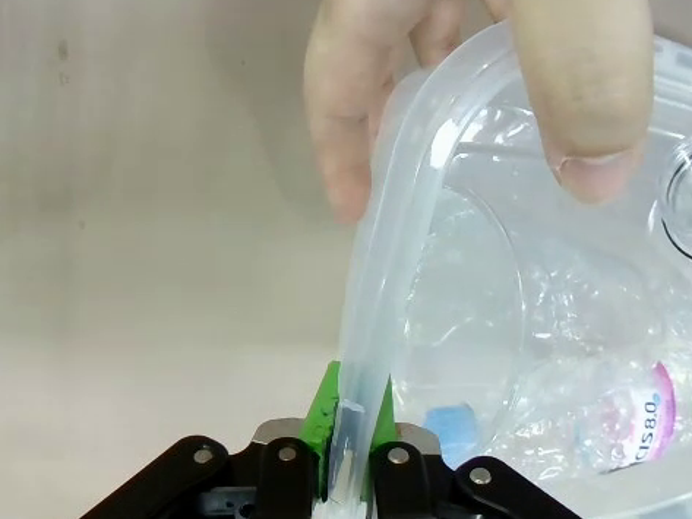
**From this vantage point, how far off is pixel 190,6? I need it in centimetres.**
Approx. 22.0 cm

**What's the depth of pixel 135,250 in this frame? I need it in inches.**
Approx. 10.7 in

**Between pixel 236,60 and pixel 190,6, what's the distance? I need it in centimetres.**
Approx. 3.5 cm

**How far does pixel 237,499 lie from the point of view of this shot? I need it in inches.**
Approx. 4.1 in

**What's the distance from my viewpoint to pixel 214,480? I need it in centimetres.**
Approx. 10.1 cm

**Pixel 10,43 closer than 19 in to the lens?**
Yes

